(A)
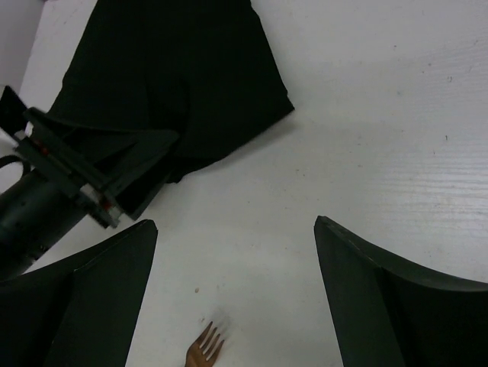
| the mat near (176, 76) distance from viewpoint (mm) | 344 |
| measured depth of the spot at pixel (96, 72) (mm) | 425 |
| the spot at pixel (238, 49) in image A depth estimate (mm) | 305 |
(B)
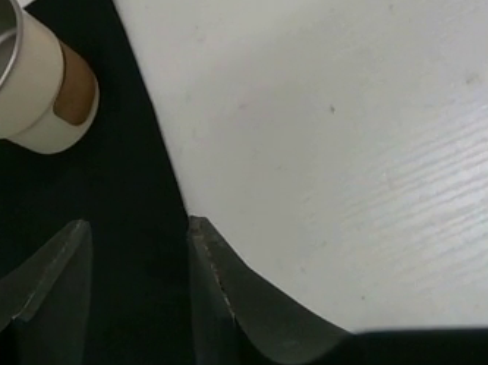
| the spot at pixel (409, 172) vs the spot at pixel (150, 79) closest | spot at pixel (409, 172) |
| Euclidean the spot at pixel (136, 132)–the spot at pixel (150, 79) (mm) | 33 |
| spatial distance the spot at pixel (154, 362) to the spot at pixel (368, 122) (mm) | 156 |
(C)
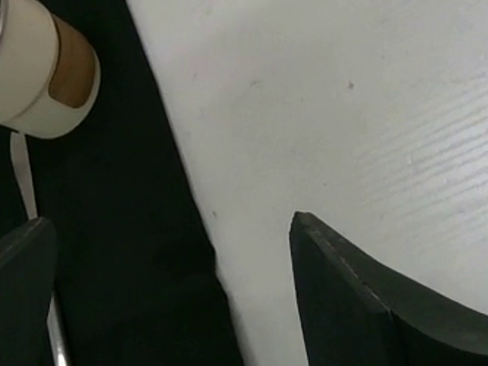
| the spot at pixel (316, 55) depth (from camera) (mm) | 265 |
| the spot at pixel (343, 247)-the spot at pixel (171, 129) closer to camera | spot at pixel (343, 247) |
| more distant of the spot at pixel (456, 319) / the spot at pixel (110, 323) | spot at pixel (110, 323) |
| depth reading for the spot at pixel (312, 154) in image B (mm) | 285 |
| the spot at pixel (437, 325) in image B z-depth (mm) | 249 |
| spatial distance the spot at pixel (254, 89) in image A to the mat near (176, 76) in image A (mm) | 111 |
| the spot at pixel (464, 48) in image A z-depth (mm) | 212 |
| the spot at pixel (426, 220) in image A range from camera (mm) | 201 |
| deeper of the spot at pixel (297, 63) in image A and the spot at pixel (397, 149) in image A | spot at pixel (297, 63) in image A |
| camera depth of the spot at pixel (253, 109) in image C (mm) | 277 |
